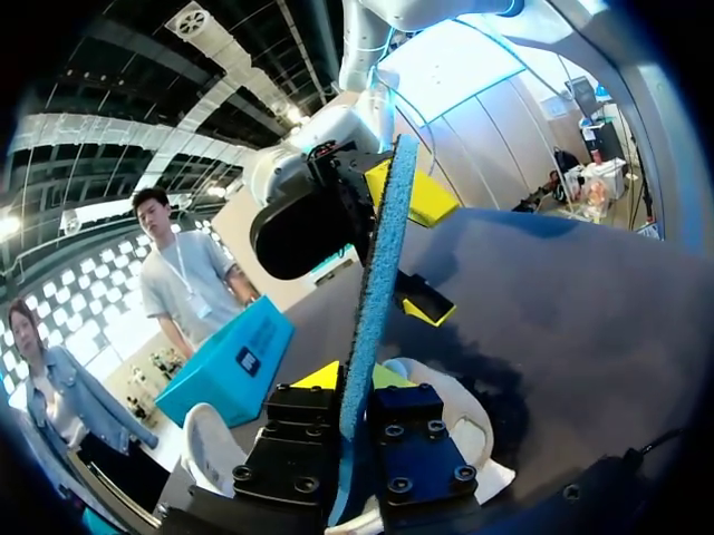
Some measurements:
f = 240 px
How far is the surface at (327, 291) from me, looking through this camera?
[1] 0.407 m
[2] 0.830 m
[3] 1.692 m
2
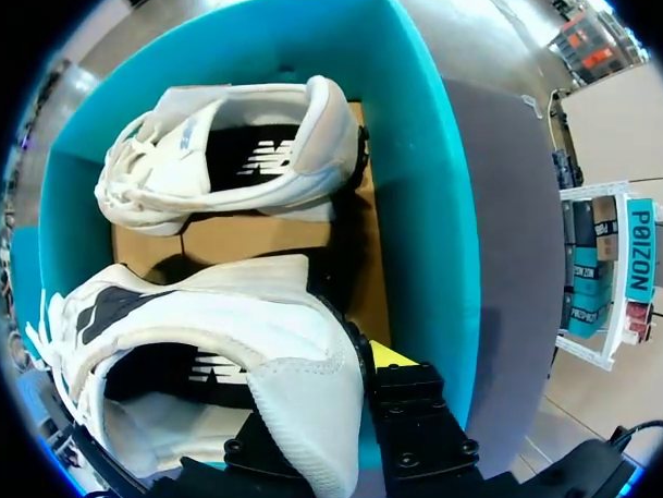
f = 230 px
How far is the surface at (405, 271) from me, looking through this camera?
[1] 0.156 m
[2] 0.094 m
1
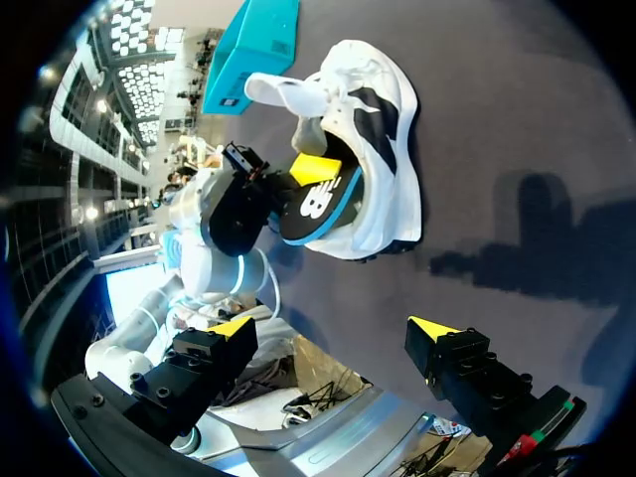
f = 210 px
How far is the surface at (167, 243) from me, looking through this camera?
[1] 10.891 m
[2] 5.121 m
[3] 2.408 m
3
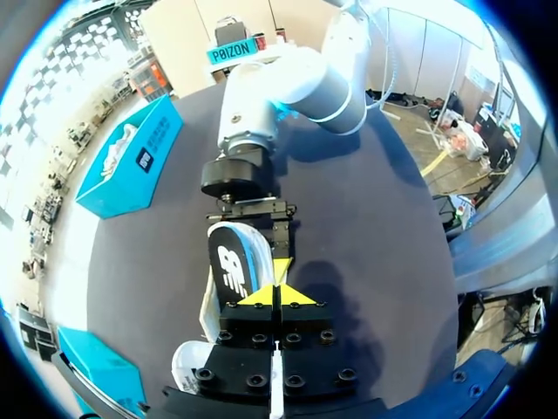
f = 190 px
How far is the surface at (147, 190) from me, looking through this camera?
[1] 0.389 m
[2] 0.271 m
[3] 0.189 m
1
